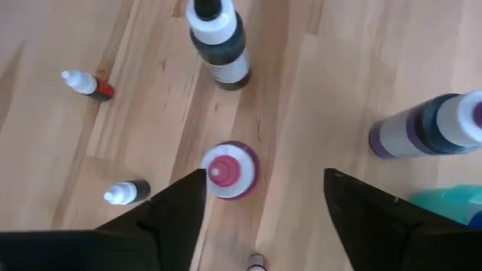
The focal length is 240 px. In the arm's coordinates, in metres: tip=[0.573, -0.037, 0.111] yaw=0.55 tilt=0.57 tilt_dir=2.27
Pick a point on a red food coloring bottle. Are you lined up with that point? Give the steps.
Red food coloring bottle: at (228, 169)
Where the gripper would land: (267, 182)
Gap right in the image ≈ -0.019 m
Gap up in the image ≈ 0.003 m
Image right, in the arm's axes = (cos(yaw), sin(yaw)) = (cos(0.55), sin(0.55)) = (0.853, 0.523)
Image up, in the arm's axes = (-sin(yaw), cos(yaw)) = (-0.523, 0.853)
Move = gap right × image right + gap up × image up = -0.019 × (0.853, 0.523) + 0.003 × (-0.523, 0.853) = (-0.018, -0.007) m
Target = tip + move = (0.573, -0.037) + (-0.018, -0.007) = (0.555, -0.044) m
Length of the move = √((-0.018)² + (-0.007)²) = 0.019 m
Lined up (within 0.02 m)? 0.019 < 0.02, so yes
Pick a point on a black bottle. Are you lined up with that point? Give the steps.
Black bottle: at (218, 41)
Where the gripper would land: (267, 182)
Gap right in the image ≈ -0.028 m
Gap up in the image ≈ 0.079 m
Image right, in the arm's axes = (cos(yaw), sin(yaw)) = (cos(0.55), sin(0.55)) = (0.853, 0.523)
Image up, in the arm's axes = (-sin(yaw), cos(yaw)) = (-0.523, 0.853)
Move = gap right × image right + gap up × image up = -0.028 × (0.853, 0.523) + 0.079 × (-0.523, 0.853) = (-0.065, 0.053) m
Target = tip + move = (0.573, -0.037) + (-0.065, 0.053) = (0.508, 0.016) m
Length of the move = √((-0.065)² + 0.053²) = 0.084 m
Lined up (within 0.02 m)? 0.084 ≥ 0.02, so no
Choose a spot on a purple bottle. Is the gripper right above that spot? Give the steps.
Purple bottle: at (429, 123)
Where the gripper would land: (267, 182)
Gap right in the image ≈ 0.091 m
Gap up in the image ≈ 0.031 m
Image right, in the arm's axes = (cos(yaw), sin(yaw)) = (cos(0.55), sin(0.55)) = (0.853, 0.523)
Image up, in the arm's axes = (-sin(yaw), cos(yaw)) = (-0.523, 0.853)
Move = gap right × image right + gap up × image up = 0.091 × (0.853, 0.523) + 0.031 × (-0.523, 0.853) = (0.061, 0.074) m
Target = tip + move = (0.573, -0.037) + (0.061, 0.074) = (0.634, 0.037) m
Length of the move = √(0.061² + 0.074²) = 0.096 m
Lined up (within 0.02 m)? 0.096 ≥ 0.02, so no
